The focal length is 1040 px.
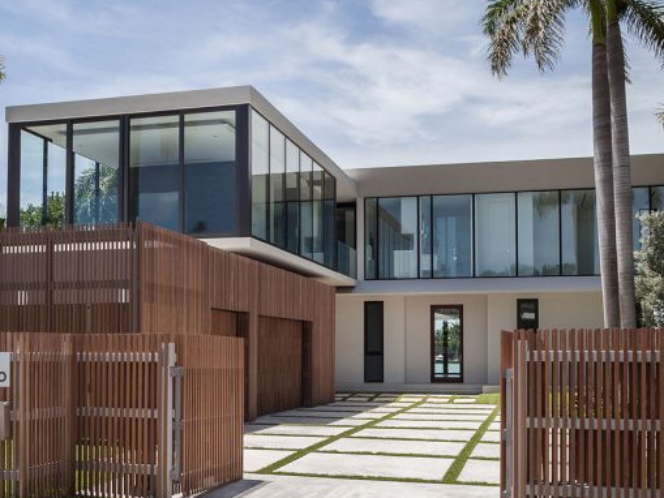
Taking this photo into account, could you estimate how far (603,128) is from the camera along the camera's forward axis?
78.5 ft

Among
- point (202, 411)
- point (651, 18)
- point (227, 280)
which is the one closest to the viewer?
point (202, 411)

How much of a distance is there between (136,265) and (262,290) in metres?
7.42

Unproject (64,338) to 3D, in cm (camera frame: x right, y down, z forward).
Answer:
(-287, 96, 1108)

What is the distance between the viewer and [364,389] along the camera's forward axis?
3658cm

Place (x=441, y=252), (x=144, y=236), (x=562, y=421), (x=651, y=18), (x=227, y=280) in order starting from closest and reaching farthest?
1. (x=562, y=421)
2. (x=144, y=236)
3. (x=227, y=280)
4. (x=651, y=18)
5. (x=441, y=252)

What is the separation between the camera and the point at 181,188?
2265cm

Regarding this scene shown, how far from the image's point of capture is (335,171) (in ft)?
110

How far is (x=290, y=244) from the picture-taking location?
2638cm

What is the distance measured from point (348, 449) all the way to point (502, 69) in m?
12.7

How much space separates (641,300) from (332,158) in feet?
34.4

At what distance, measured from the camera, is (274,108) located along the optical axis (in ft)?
79.1

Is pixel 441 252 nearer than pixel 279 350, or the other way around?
pixel 279 350

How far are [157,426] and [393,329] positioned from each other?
26220mm

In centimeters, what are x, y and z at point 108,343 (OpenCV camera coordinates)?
(-241, 102, 1119)

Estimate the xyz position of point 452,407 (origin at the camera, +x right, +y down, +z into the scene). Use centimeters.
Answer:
(311, 412, 2777)

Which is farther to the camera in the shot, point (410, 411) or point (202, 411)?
point (410, 411)

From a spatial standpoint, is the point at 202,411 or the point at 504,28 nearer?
the point at 202,411

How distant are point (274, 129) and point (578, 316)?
15.3 meters

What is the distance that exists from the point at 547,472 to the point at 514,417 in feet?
1.79

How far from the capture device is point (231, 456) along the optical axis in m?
12.7

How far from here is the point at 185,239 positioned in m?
18.2

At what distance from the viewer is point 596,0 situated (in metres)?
24.3
